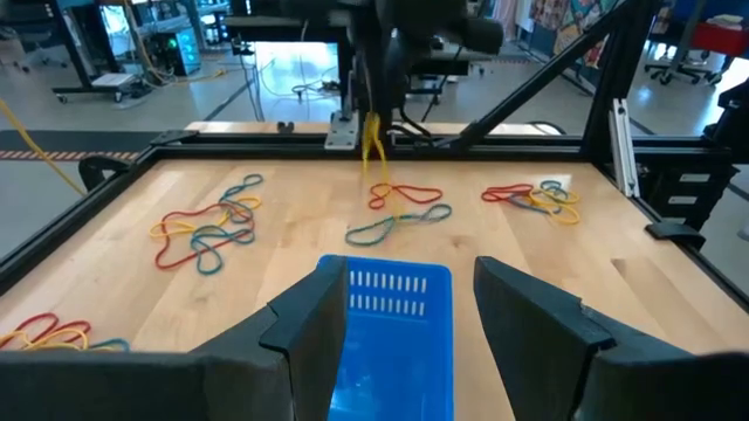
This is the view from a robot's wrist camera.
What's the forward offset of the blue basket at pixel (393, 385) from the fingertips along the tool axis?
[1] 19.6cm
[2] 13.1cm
2
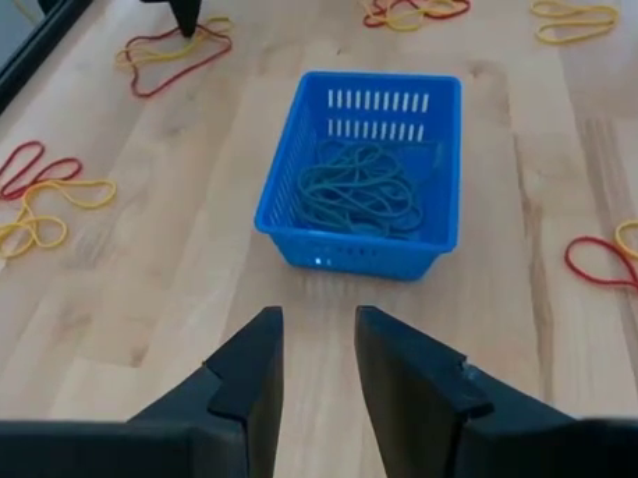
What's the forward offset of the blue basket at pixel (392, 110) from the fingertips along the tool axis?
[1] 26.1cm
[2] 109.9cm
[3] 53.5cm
1
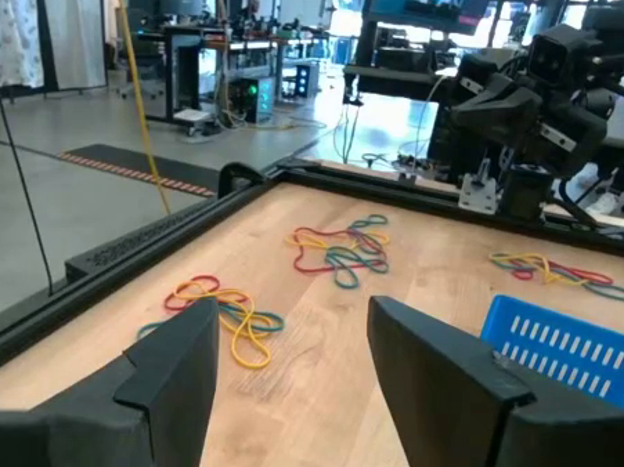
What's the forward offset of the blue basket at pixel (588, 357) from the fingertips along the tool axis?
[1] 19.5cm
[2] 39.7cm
1
